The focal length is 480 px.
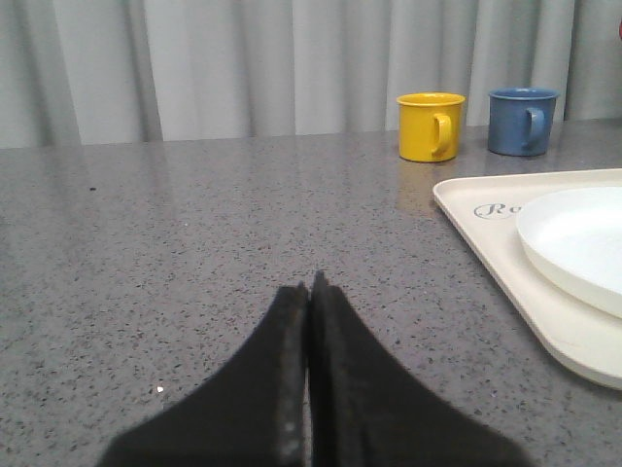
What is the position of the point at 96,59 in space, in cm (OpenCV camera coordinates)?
(-30.1, -21.2, 67.2)

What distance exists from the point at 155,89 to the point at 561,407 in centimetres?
64.2

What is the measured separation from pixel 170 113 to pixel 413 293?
1.733 ft

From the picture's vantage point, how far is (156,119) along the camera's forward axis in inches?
28.42

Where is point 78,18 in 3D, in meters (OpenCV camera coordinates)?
(-0.316, -0.261, 0.650)

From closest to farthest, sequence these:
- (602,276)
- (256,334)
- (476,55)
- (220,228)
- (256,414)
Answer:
(256,414) → (256,334) → (602,276) → (220,228) → (476,55)

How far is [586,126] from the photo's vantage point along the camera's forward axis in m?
0.679

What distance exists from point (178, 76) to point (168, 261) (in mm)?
410

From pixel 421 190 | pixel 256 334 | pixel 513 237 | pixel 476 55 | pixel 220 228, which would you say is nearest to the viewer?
pixel 256 334

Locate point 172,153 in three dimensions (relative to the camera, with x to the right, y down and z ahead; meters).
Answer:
(-0.194, -0.082, 0.667)

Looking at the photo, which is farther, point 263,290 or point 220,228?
point 220,228

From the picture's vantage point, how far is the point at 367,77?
703mm

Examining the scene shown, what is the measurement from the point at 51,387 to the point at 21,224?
0.258 m

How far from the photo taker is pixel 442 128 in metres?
0.520

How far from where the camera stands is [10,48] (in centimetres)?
66.3

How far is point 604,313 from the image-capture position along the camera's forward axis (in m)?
0.263

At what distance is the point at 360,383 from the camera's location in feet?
0.243

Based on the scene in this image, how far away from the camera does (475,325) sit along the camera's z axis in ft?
0.856

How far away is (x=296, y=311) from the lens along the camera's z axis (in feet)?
0.344

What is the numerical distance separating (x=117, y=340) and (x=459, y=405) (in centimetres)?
18.3

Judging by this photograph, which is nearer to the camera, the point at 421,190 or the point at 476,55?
the point at 421,190

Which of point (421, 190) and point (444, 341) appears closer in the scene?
point (444, 341)

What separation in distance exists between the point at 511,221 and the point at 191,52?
19.46 inches
